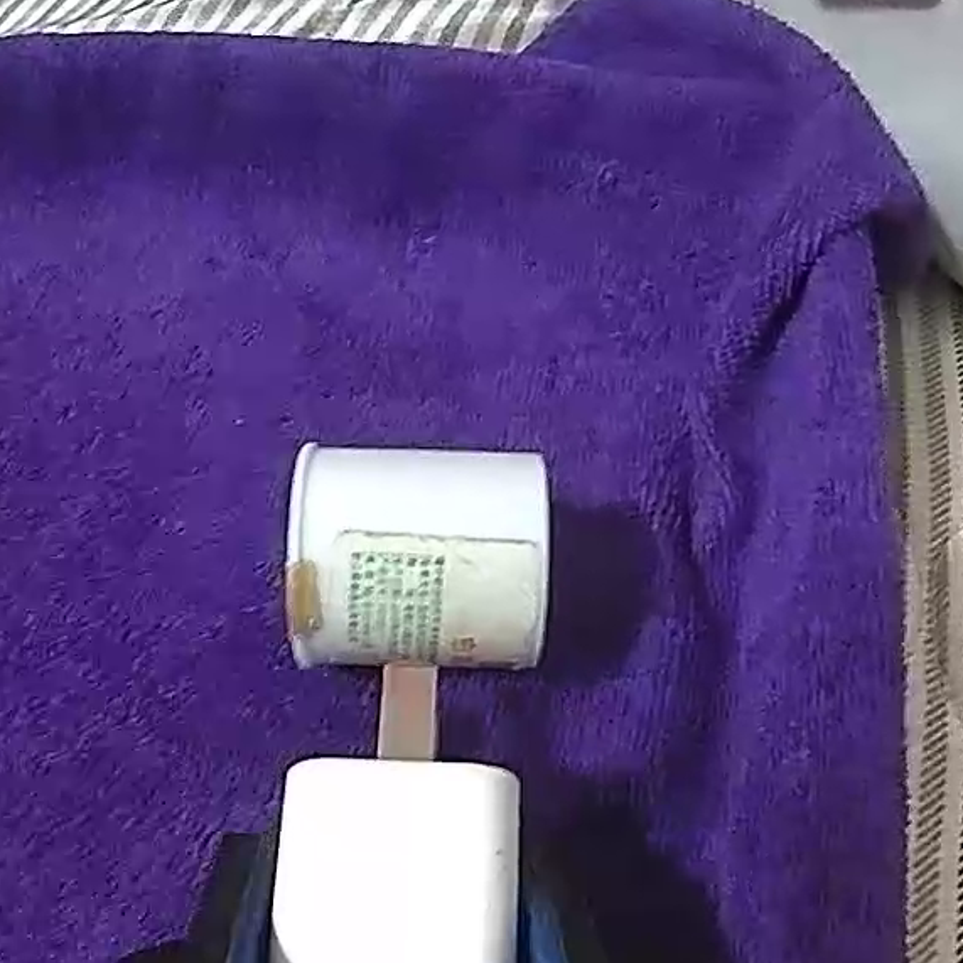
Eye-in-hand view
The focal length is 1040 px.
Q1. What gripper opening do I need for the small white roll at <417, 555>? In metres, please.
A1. The width across the small white roll at <417, 555> works out to 0.031 m.

